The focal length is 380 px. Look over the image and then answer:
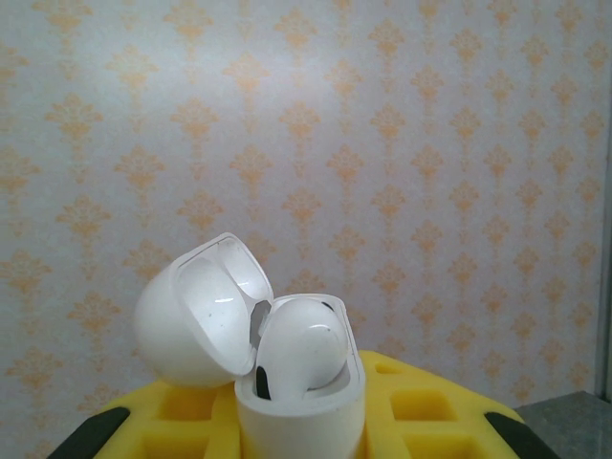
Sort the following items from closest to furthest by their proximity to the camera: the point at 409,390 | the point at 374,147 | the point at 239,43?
1. the point at 409,390
2. the point at 239,43
3. the point at 374,147

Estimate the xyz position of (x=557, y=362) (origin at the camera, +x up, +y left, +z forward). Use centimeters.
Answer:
(-26.2, -50.7, 73.6)

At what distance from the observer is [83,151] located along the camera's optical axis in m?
0.460

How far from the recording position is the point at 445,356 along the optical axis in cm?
65.5

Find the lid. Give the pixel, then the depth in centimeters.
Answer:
(196,325), 6.0 centimeters

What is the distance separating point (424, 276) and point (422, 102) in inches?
11.05

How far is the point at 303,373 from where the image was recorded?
0.064 m

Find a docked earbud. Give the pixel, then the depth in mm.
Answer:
(298, 352), 65 mm

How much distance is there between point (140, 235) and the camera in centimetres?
49.0

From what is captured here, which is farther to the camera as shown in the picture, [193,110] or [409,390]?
[193,110]

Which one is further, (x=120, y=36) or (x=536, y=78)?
(x=536, y=78)

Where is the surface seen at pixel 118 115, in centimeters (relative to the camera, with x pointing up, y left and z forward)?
(14.4, 23.0, 46.8)

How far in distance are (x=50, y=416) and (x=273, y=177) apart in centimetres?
42.8

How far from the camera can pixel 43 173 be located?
45.0cm

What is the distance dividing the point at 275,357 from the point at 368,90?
55.8 cm

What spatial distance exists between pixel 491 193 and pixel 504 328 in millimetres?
251

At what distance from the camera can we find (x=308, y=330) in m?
0.067

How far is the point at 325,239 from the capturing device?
567mm

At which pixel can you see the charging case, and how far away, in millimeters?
[301, 406], 55 millimeters

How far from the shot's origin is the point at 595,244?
28.79 inches
